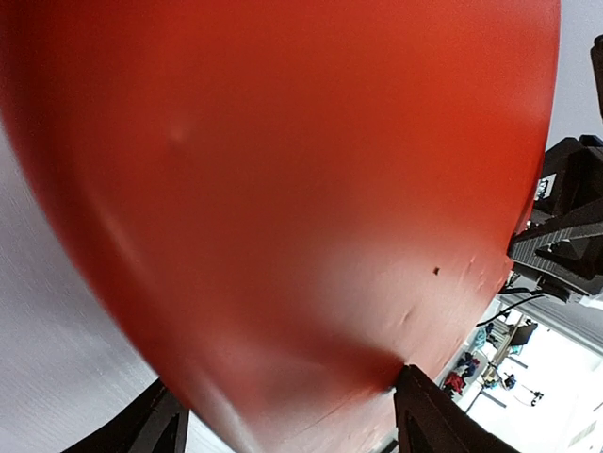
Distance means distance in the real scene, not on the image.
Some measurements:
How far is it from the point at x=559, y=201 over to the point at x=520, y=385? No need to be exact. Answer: 3295 millimeters.
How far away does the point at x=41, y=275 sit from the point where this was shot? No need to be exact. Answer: 67 millimeters.
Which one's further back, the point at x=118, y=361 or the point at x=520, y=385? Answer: The point at x=520, y=385.
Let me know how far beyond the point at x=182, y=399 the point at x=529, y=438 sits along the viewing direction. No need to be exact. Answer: 1948 millimeters.
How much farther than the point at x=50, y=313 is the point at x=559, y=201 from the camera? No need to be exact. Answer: 93 millimeters.
